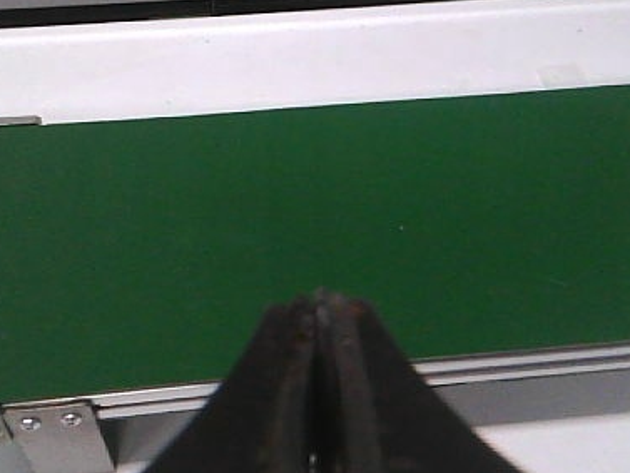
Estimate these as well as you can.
From the viewpoint of this photo, point 597,176 is 39.3cm away.
The camera is separated from point 558,331 by 34.3cm.
From the viewpoint of this photo, point 605,386 is 40.6cm away.
